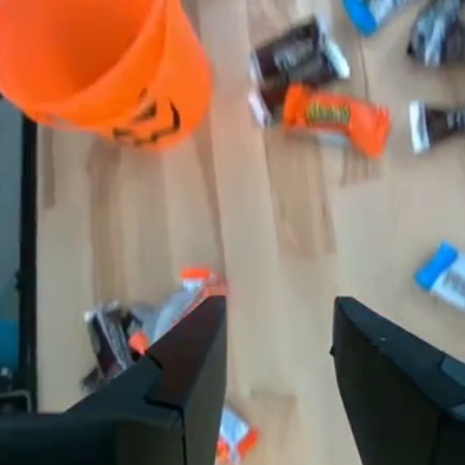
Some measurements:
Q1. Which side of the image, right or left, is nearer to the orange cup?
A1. left

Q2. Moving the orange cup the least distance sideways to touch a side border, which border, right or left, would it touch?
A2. left

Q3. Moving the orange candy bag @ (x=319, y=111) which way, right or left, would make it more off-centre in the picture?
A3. right

